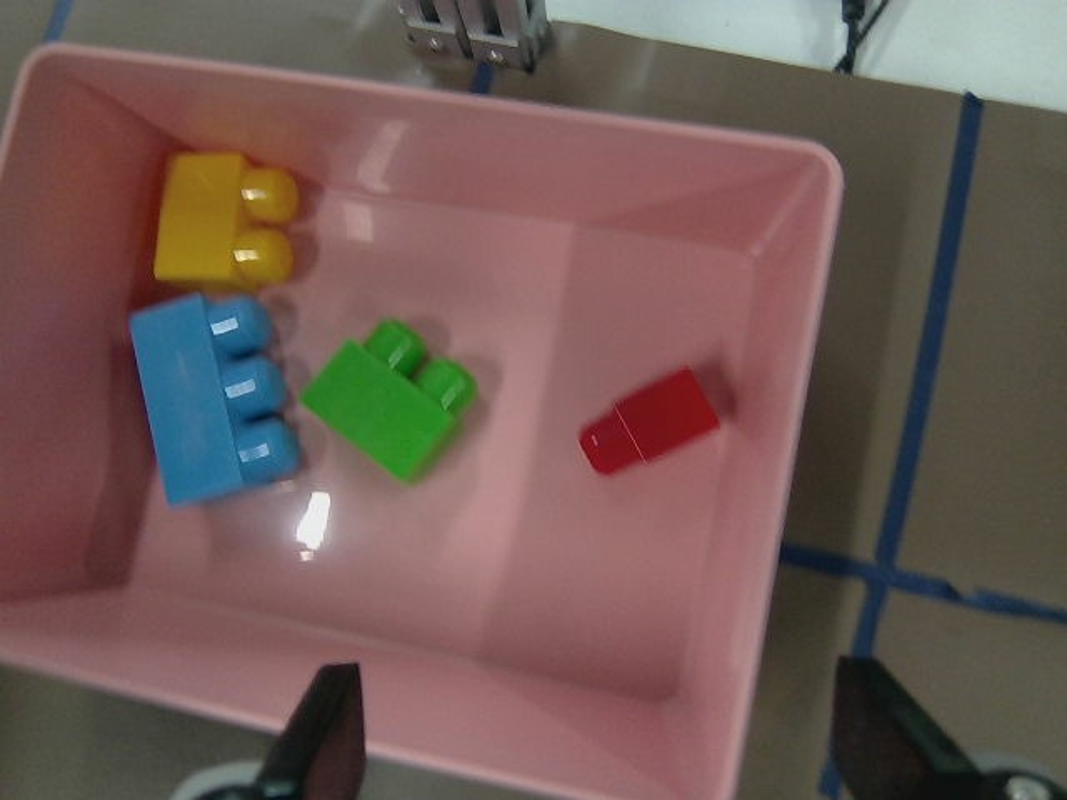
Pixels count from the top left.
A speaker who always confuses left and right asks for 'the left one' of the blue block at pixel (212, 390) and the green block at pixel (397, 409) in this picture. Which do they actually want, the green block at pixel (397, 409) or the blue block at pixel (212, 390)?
the green block
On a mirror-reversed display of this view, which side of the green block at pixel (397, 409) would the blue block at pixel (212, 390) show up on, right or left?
right
